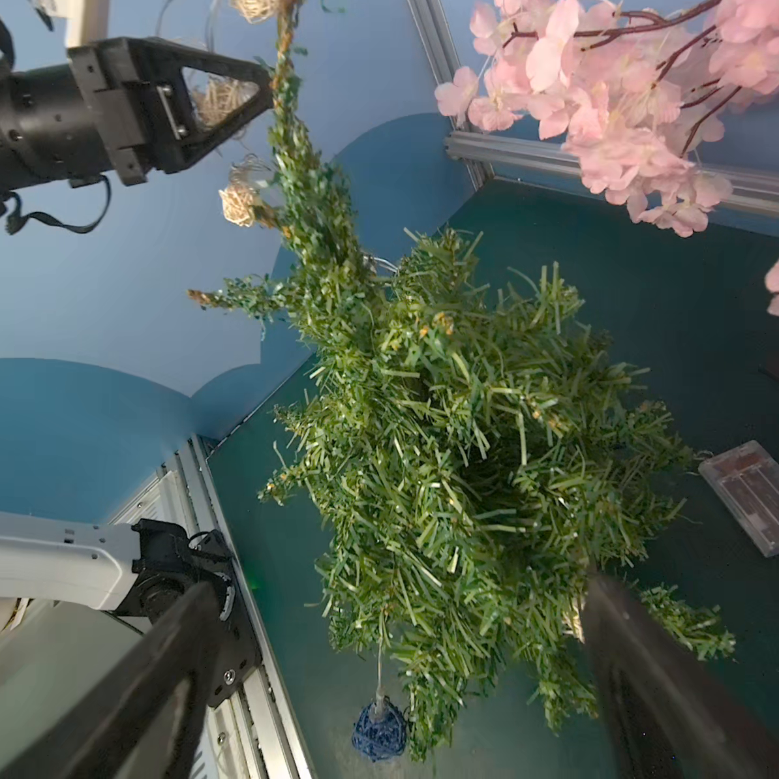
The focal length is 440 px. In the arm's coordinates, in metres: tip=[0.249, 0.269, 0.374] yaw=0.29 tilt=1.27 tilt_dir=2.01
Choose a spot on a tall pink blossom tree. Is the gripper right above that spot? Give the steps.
Tall pink blossom tree: at (627, 81)
Going straight down, the gripper lands at: (595, 769)
Gap right in the image ≈ 0.133 m
Gap up in the image ≈ 0.251 m
Image right, in the arm's axes = (cos(yaw), sin(yaw)) = (cos(0.29), sin(0.29)) = (0.958, 0.286)
Image up, in the arm's axes = (-sin(yaw), cos(yaw)) = (-0.286, 0.958)
Move = gap right × image right + gap up × image up = 0.133 × (0.958, 0.286) + 0.251 × (-0.286, 0.958) = (0.056, 0.278) m
Target = tip + move = (0.249, 0.269) + (0.056, 0.278) = (0.305, 0.547) m
Length of the move = √(0.056² + 0.278²) = 0.284 m
Lined up (within 0.02 m)? 0.284 ≥ 0.02, so no
